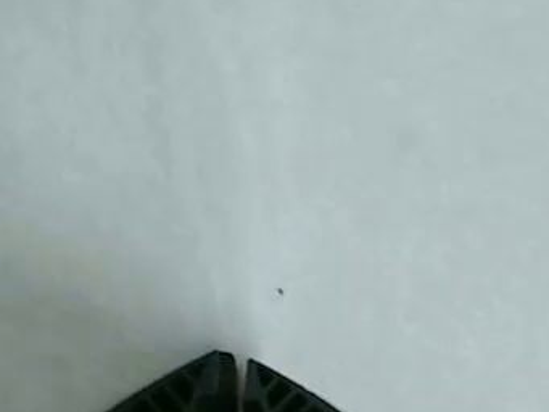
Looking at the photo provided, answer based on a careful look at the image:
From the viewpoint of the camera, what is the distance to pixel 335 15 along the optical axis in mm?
120

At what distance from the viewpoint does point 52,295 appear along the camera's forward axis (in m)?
0.114

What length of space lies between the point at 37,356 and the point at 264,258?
40 millimetres

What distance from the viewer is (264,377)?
0.117m

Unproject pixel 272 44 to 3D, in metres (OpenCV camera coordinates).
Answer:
(0.000, -0.026, 0.119)

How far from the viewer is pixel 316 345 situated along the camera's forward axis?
122 mm

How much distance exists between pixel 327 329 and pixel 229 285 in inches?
0.73

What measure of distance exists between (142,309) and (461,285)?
0.179 feet

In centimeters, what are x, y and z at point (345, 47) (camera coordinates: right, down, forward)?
(1.1, -2.6, 12.1)

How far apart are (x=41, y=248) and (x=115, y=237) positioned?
0.011 m

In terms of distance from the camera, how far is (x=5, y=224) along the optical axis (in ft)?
0.371

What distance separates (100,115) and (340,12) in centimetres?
4.2

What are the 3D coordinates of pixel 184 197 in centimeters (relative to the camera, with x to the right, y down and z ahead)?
(-1.4, -0.1, 11.7)

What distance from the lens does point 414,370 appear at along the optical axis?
0.409ft

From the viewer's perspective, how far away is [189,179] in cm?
11.7

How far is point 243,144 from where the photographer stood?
11.8 cm

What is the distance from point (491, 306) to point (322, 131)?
0.140 feet

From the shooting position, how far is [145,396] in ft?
0.359
